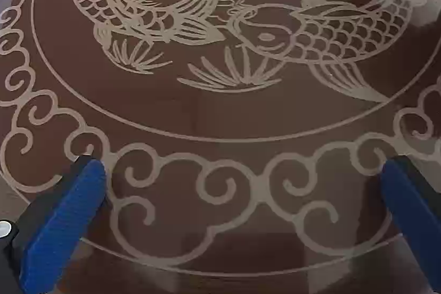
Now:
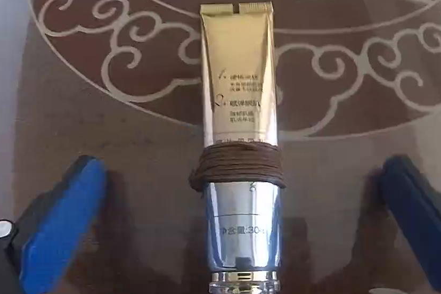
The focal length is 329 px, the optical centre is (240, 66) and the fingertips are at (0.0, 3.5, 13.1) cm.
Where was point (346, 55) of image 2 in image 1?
[243, 174]
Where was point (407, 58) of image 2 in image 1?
[325, 184]
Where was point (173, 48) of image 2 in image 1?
[61, 139]
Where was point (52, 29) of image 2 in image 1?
out of view
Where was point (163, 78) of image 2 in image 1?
[47, 171]
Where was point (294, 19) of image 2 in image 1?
[192, 121]
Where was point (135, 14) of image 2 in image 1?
[37, 91]
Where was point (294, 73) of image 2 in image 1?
[173, 190]
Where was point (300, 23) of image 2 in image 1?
[198, 126]
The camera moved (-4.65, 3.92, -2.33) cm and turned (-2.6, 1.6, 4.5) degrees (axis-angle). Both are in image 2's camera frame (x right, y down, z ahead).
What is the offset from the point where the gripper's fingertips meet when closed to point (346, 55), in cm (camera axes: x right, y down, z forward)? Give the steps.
Same point in image 1: (243, 174)
Lens distortion: small
Without the rotation = (243, 174) rotated by (2.6, -1.6, -4.5) degrees = (242, 157)
Parallax in x = 242 − 346 = -104 px
Pixels from centre = 242 − 240 = 2 px
Depth = (focal length × move right − pixels from centre × move ahead) / parallax = (329 × (-4.65) − 2 × (-2.33)) / (-104) = (-1529.85 − (-4.66)) / (-104) = -1525.19 / (-104) = 14.7 cm
Right of the camera ≈ 5.0 cm
Down from the camera ≈ -0.5 cm
From the fingertips = (right, down, depth) − fingertips = (5.0, -0.5, 14.7) − (0.0, 3.5, 13.1) = (5.0, -4.0, 1.6) cm
Would closing now pinch that exact spot? no
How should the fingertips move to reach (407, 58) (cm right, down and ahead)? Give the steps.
Same point in image 1: (325, 184)
Lens distortion: noticeable, but triangulation still works here
Without the rotation = (325, 184) rotated by (2.6, -1.6, -4.5) degrees = (322, 160)
Parallax in y = 160 − 58 = 102 px
Pixels from centre = 160 − 66 = 94 px
Depth = (focal length × move down − pixels from centre × move ahead) / parallax = (329 × 3.92 − 94 × (-2.33)) / 102 = (1289.68 − (-219.02)) / 102 = 1508.7 / 102 = 14.8 cm
Right of the camera ≈ 8.3 cm
Down from the camera ≈ -0.4 cm
From the fingertips = (right, down, depth) − fingertips = (8.3, -0.4, 14.8) − (0.0, 3.5, 13.1) = (8.3, -3.9, 1.7) cm
Would closing now pinch that exact spot? no
